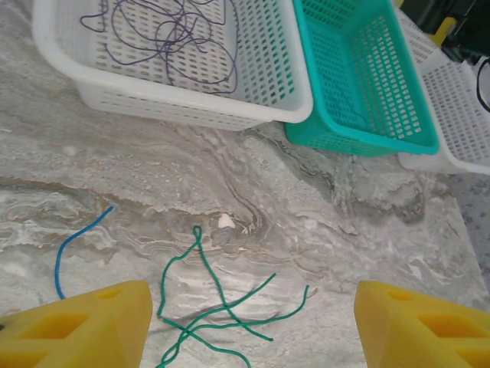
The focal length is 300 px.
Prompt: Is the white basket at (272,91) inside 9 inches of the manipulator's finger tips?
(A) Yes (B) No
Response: (B)

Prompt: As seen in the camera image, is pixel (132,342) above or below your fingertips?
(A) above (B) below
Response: (B)

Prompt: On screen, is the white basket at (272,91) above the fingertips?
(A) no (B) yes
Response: (B)

